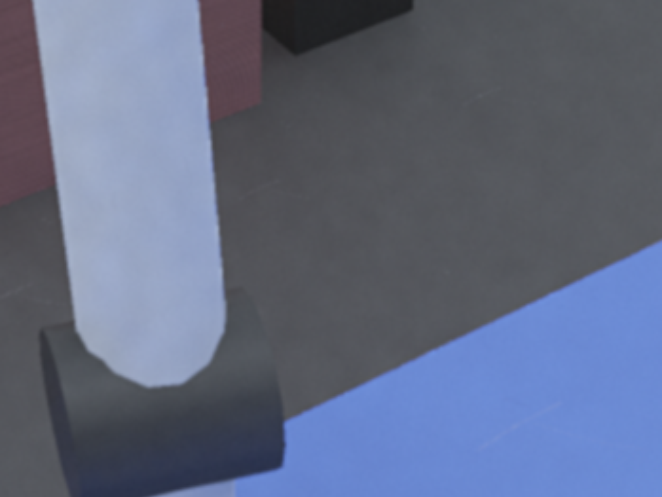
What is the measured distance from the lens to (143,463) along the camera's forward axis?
738 mm

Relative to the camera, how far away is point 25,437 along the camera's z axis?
1771 mm

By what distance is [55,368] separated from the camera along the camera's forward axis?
0.736 metres

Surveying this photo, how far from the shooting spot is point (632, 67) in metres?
2.220

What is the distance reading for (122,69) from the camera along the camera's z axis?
26.47 inches

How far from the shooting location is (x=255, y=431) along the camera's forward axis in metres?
0.747

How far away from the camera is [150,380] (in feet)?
2.404
